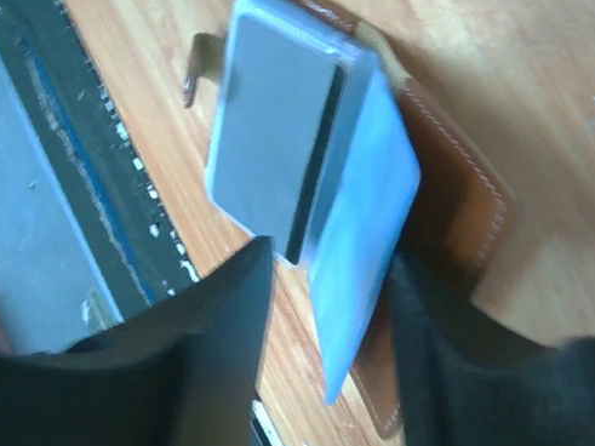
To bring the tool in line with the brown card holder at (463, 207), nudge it right.
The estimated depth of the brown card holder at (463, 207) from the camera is 127 mm.
